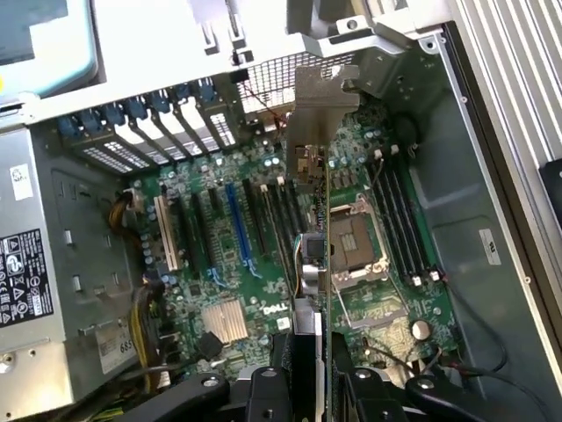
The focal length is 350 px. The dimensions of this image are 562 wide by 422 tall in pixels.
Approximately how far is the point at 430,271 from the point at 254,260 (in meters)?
0.20

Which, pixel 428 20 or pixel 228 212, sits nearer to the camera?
pixel 428 20

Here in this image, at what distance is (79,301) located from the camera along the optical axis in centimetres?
27.1

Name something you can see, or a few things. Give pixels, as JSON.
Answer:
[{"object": "bare silver metal bracket", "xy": [321, 111]}]

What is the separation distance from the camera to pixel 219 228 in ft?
1.32

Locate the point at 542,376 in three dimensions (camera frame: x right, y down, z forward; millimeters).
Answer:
(189, 116, 246)

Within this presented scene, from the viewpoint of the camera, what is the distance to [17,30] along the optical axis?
0.45 metres

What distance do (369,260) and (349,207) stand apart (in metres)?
0.06

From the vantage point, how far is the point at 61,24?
437 millimetres

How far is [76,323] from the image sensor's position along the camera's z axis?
260mm

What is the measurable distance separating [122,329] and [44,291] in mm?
98

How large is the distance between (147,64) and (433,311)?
0.46 m

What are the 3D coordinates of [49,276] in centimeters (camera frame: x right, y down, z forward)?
(-16.8, 4.5, 25.0)

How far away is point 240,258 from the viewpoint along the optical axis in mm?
396

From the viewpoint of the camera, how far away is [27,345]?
0.24 metres

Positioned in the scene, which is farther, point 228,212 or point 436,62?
point 228,212

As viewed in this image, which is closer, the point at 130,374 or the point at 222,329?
the point at 130,374

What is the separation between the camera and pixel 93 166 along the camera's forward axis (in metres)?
0.35
